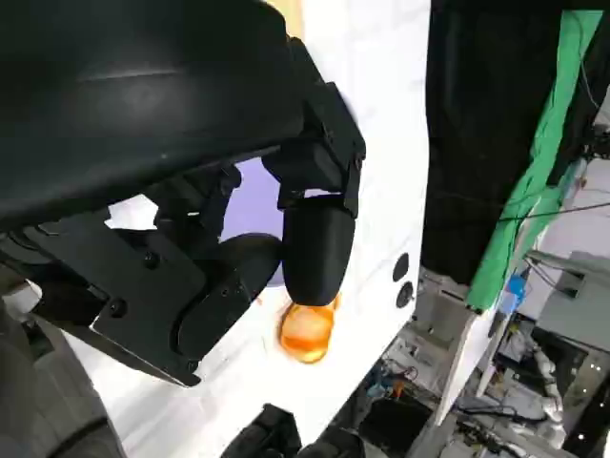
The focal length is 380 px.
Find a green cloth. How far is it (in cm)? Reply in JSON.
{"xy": [534, 161], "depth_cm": 83.5}
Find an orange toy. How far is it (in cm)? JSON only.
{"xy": [308, 331], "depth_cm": 43.8}
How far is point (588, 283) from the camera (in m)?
1.34
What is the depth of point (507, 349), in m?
2.69
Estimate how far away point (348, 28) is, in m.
0.38
